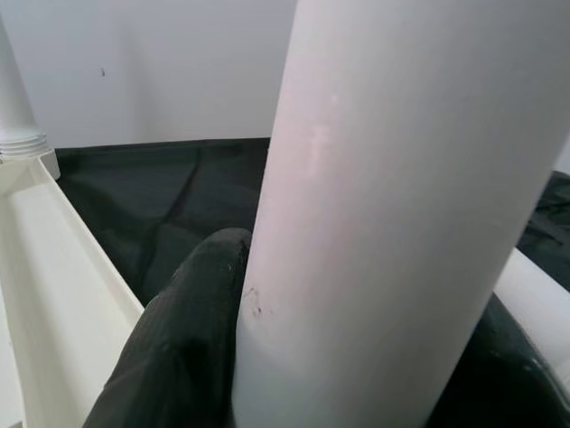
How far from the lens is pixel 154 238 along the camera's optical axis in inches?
16.13

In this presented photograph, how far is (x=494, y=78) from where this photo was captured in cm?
4.8

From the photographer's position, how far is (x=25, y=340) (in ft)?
0.84

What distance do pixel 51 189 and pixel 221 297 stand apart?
44.0 cm

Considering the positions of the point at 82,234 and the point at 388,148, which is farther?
the point at 82,234

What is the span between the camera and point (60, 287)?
0.30 m

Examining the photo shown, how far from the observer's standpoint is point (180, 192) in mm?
509

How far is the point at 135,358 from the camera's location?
0.184ft

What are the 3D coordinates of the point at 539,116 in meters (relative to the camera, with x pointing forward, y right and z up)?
(0.052, 0.037, 0.014)

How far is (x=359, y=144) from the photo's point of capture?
5.4 centimetres

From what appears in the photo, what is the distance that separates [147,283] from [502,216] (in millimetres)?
335

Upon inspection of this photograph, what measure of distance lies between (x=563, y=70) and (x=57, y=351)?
11.91 inches

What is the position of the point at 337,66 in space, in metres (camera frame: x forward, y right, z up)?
(0.053, 0.008, 0.022)

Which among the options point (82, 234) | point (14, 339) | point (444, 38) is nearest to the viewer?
point (444, 38)

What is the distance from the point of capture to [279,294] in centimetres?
5.5

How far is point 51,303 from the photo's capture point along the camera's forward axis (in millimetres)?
286

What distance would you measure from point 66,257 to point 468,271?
367mm

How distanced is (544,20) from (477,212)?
27 millimetres

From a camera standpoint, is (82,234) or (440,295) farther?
(82,234)

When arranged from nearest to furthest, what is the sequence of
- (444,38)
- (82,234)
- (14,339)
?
1. (444,38)
2. (14,339)
3. (82,234)

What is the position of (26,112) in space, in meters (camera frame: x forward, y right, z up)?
(0.415, -0.298, 0.118)

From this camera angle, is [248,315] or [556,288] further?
[556,288]

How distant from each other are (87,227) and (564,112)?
39.5 centimetres
